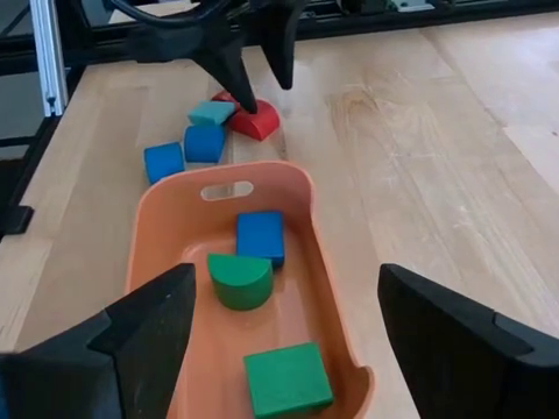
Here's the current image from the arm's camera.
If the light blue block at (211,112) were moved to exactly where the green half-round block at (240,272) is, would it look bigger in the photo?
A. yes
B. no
A
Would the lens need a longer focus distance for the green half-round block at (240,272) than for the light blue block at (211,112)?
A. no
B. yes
A
